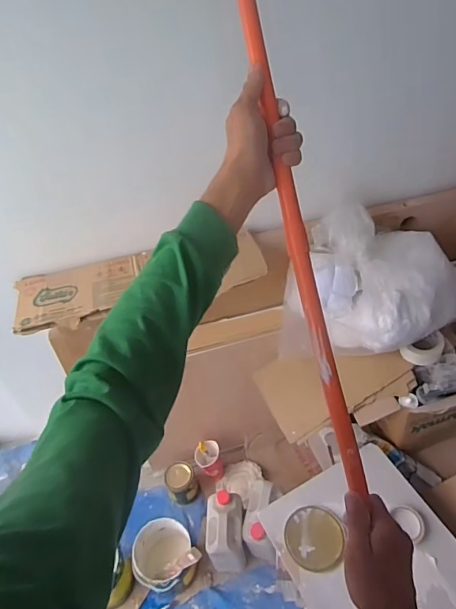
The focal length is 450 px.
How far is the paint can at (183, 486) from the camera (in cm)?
156.1
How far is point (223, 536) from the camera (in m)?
1.33
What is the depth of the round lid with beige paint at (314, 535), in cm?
115.8
